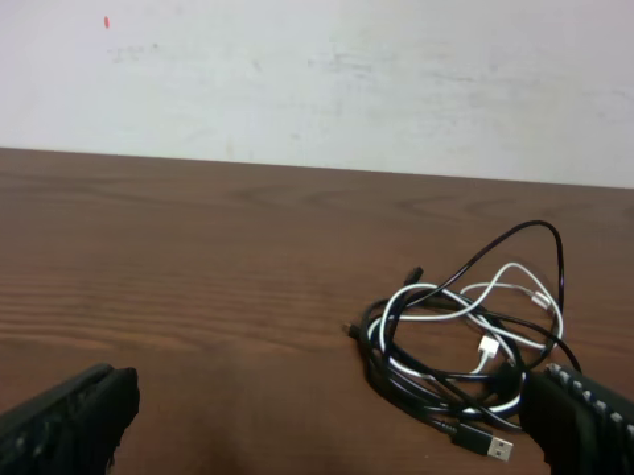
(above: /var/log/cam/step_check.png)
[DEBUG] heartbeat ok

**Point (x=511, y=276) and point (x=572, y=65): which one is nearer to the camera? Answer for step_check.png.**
point (x=511, y=276)

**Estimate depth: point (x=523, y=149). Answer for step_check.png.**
23.6 inches

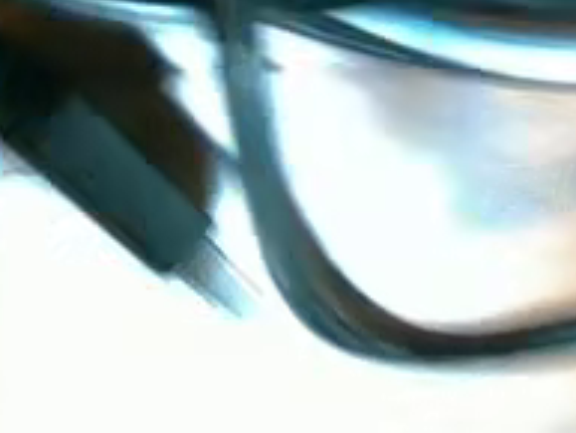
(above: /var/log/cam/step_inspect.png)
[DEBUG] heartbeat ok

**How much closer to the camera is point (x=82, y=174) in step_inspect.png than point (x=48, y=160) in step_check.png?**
18.4 inches

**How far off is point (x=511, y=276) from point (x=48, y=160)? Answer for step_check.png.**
22.7 inches

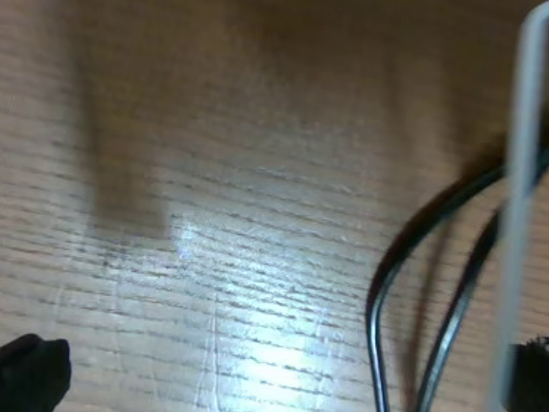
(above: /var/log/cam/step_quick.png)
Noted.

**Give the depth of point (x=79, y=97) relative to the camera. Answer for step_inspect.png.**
3.6 inches

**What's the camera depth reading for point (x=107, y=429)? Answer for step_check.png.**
3.7 inches

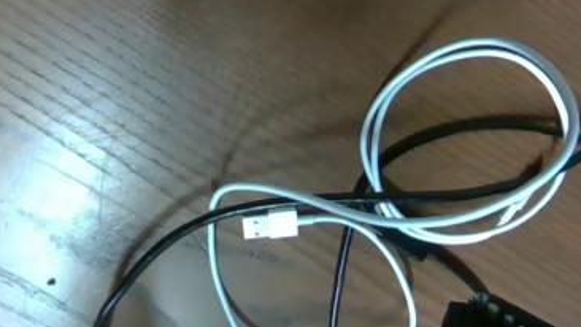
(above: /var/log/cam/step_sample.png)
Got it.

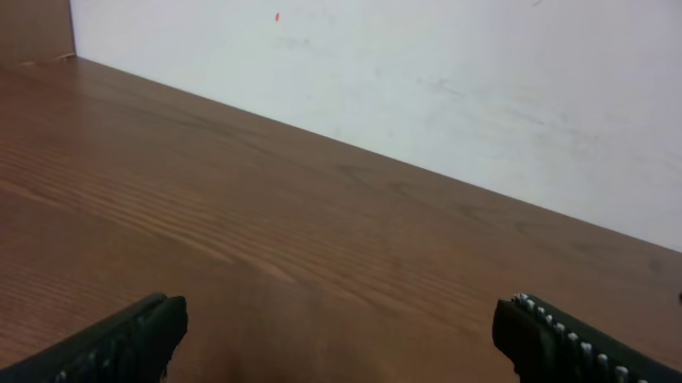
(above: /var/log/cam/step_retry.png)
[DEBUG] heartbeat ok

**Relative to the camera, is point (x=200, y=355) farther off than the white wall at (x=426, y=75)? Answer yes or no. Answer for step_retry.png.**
no

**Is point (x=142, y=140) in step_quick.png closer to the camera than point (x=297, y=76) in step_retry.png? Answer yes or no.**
yes

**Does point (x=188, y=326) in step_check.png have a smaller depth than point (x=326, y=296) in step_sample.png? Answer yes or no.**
no

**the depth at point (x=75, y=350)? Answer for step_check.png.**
12.0 inches

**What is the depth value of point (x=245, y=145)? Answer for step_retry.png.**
20.2 inches

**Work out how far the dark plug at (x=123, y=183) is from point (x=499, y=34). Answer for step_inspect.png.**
1.6 inches

